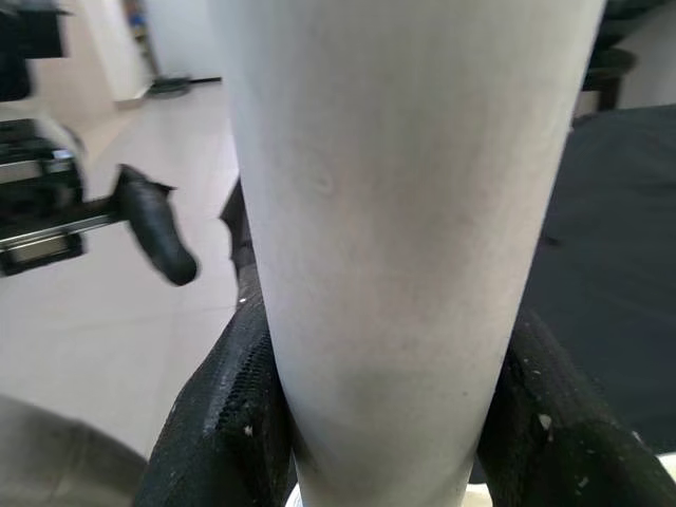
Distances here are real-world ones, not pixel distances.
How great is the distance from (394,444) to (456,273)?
2.8 centimetres

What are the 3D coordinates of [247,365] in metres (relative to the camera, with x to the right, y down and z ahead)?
(-0.014, 0.017, 0.064)

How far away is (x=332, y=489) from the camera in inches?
2.76

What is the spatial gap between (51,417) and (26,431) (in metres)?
0.032

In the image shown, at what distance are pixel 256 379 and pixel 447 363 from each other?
2.7cm

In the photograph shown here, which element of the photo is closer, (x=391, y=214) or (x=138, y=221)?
(x=391, y=214)

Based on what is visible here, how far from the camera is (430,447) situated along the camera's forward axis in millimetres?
63

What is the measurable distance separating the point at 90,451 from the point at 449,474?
506mm

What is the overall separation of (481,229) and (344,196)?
0.016 meters

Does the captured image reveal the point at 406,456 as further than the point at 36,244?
No

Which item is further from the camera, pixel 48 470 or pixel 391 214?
pixel 48 470

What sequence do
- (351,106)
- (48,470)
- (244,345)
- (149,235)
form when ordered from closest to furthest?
(351,106) < (244,345) < (149,235) < (48,470)

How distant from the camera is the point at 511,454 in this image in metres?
0.064

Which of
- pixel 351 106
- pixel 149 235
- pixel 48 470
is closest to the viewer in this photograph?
pixel 351 106

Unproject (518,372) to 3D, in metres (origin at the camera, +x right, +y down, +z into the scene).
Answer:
(0.027, 0.018, 0.064)

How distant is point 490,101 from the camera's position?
45 millimetres

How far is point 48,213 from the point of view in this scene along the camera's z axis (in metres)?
0.201

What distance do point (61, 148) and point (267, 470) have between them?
198mm

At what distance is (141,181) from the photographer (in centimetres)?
20.4

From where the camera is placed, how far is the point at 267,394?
0.062 m

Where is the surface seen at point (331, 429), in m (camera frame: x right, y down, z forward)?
(-0.001, 0.026, 0.062)

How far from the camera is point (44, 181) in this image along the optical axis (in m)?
0.193

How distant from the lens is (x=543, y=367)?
6.4cm
